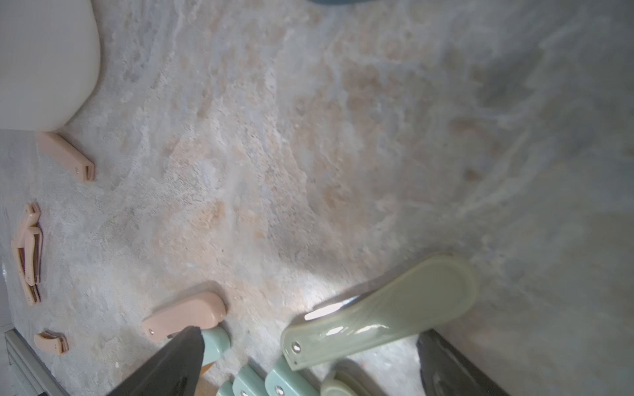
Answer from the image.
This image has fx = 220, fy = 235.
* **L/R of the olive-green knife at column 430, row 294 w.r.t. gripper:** right
